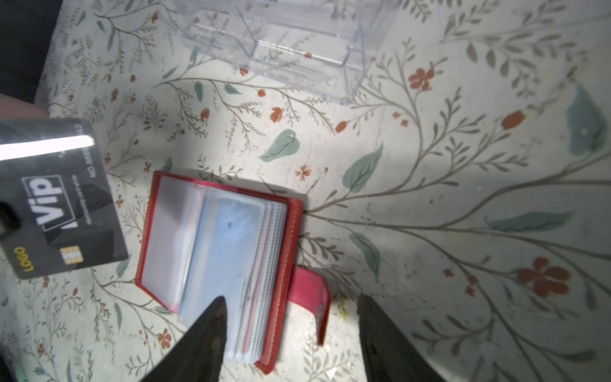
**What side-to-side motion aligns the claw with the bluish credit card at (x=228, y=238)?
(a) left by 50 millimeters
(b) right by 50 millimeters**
a

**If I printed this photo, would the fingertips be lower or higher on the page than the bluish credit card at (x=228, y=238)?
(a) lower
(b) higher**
a

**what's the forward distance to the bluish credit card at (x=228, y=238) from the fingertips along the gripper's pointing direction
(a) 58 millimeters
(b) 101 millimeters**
a

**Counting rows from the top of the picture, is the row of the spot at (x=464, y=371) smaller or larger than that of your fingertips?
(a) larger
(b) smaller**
a

